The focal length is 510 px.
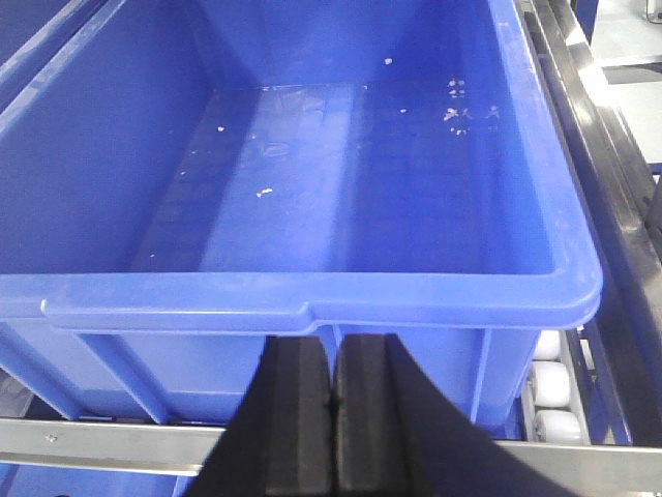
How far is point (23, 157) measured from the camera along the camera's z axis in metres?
0.36

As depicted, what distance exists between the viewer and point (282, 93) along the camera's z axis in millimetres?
655

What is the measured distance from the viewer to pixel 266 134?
1.965 ft

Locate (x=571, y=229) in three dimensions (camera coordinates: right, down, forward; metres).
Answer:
(0.101, -0.001, 0.216)

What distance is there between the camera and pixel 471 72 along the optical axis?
1.686ft

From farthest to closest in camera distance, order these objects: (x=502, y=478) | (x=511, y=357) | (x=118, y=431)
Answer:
(x=118, y=431) → (x=511, y=357) → (x=502, y=478)

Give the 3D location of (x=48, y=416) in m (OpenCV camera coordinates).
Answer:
(-0.201, 0.133, 0.369)

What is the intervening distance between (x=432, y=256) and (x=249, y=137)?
275 millimetres

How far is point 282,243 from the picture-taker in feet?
1.55

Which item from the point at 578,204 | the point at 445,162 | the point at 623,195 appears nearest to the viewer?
the point at 578,204

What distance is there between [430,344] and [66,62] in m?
0.35

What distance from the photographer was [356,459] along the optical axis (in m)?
0.08

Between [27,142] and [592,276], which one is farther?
[27,142]

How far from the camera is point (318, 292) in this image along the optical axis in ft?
0.71

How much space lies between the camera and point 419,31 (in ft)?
1.99

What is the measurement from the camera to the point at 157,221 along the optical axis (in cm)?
51.3

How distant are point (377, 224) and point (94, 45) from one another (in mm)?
288

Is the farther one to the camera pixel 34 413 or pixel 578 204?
pixel 34 413

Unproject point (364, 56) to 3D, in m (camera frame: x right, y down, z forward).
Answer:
(0.042, -0.214, 0.630)

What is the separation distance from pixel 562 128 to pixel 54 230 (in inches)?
19.56

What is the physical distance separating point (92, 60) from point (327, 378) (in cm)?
42.9

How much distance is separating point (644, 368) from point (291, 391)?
0.35 metres

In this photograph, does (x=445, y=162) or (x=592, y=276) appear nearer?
(x=592, y=276)
